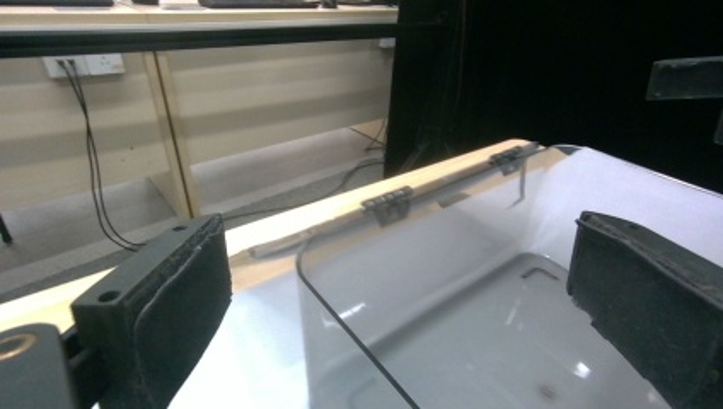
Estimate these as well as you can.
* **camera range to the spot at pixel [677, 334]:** 6.6 centimetres
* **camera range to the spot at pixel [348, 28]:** 103.7 centimetres
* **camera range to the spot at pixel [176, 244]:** 6.9 centimetres
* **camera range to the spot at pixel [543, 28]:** 116.6 centimetres
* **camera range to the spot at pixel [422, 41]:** 124.8 centimetres
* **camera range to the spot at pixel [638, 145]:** 105.4 centimetres
